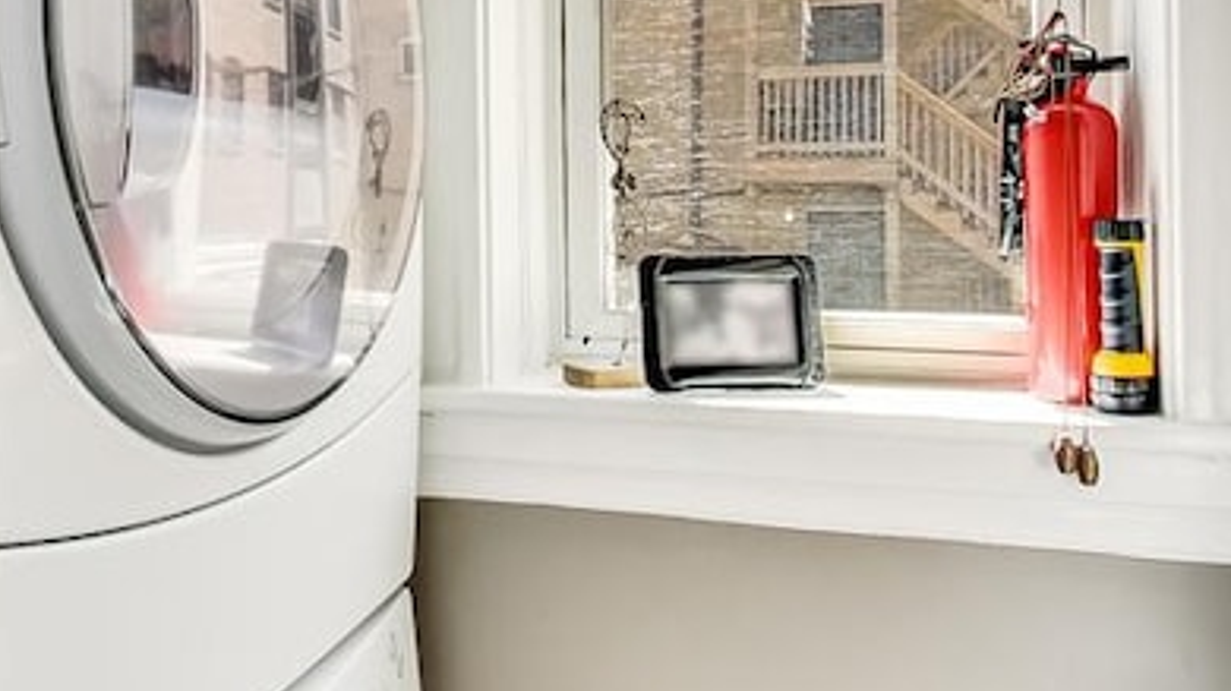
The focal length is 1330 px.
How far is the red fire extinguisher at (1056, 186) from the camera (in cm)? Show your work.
Edge pixels: (1063, 13), (1046, 399)
True size ≈ 35.1 cm
Size in the image = √((1063 − 1046)² + (399 − 13)²) = 386 px
Depth = focal length × true size ÷ size in the image = 1330 × 35.1 ÷ 386 = 120.9 cm
